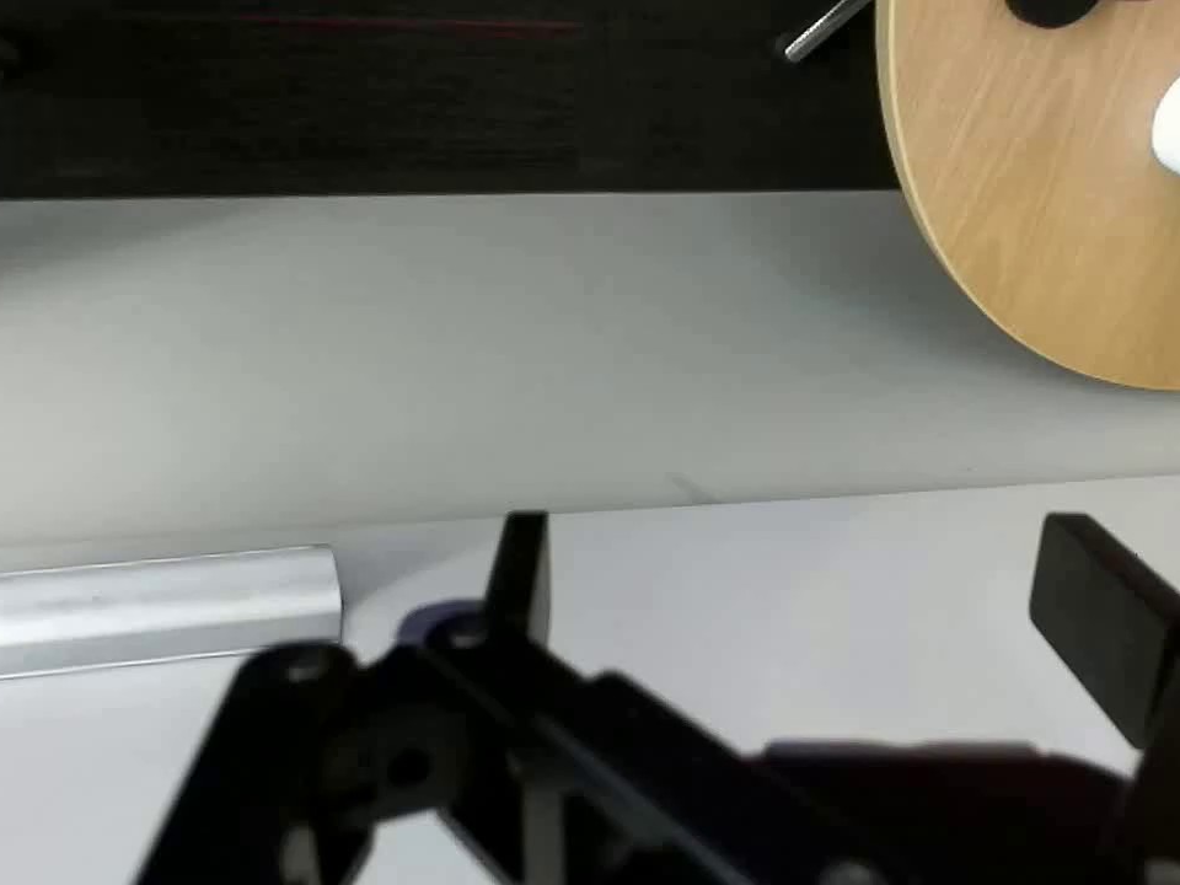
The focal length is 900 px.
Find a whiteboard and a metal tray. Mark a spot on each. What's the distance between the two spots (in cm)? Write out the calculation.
Whiteboard: at (787, 628), depth: about 59.4 cm
Metal tray: at (86, 609), depth: about 55.4 cm
Offset in the image plane: about 43.8 cm
Depth offset = 59.4 - 55.4 = 4.0 cm
Straight-line distance = sqrt(offset in the image plane^2 + depth offset^2) = sqrt(43.8^2 + 4.0^2) = 44.0 cm
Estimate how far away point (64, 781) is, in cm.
49.9
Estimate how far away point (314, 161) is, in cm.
130.1
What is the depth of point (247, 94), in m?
1.233
